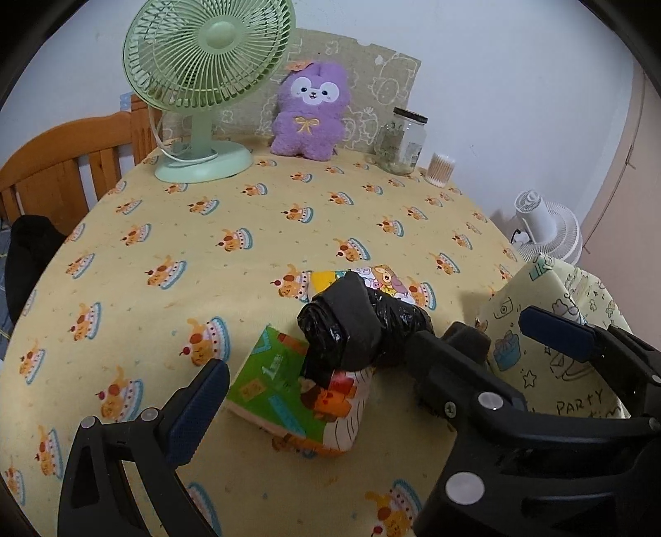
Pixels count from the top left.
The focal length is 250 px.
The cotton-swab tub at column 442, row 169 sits 0.478m from the camera.
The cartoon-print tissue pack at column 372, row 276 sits 0.196m from the camera.
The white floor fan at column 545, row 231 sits 0.545m from the camera.
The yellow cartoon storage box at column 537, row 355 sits 0.135m from the camera.
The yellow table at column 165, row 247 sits 0.205m from the camera.
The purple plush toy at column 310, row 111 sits 0.374m from the camera.
